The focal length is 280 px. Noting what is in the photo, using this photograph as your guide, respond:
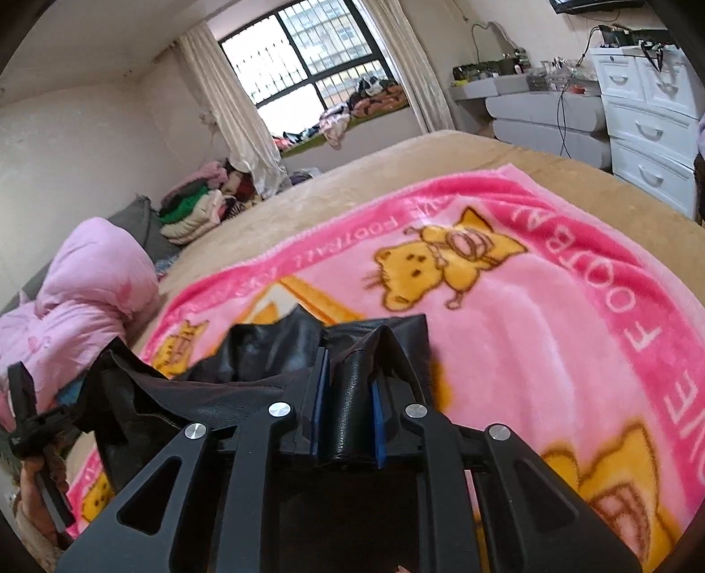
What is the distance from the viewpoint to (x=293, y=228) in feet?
2.77

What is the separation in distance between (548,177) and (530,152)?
0.22 m

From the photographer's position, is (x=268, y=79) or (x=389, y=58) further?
(x=268, y=79)

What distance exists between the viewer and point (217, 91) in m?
1.94

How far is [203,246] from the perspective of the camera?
1.44 m

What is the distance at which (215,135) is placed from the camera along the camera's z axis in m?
2.28

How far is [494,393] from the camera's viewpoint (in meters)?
0.19

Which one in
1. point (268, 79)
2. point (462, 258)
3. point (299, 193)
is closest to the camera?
point (462, 258)

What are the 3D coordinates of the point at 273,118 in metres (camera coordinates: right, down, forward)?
(-0.938, -2.019, 2.772)

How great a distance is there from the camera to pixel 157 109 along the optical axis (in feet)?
6.65

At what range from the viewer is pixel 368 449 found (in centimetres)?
7.3

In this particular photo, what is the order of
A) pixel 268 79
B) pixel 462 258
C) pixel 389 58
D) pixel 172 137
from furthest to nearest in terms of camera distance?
1. pixel 268 79
2. pixel 172 137
3. pixel 389 58
4. pixel 462 258

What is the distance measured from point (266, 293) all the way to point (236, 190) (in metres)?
1.98

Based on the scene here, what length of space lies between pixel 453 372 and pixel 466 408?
0.127ft

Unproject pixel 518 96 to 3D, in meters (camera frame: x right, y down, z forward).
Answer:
(1.046, -1.197, 1.183)

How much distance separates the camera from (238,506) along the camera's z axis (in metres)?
0.04

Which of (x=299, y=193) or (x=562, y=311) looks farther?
(x=299, y=193)

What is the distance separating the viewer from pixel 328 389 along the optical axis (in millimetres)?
94

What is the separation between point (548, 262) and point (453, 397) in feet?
0.62

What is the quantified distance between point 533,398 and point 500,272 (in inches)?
6.37

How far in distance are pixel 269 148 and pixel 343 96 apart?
3.983 feet

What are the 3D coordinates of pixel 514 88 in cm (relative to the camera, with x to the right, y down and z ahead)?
(113.4, -138.4, 129.1)

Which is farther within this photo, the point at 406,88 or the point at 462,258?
the point at 406,88
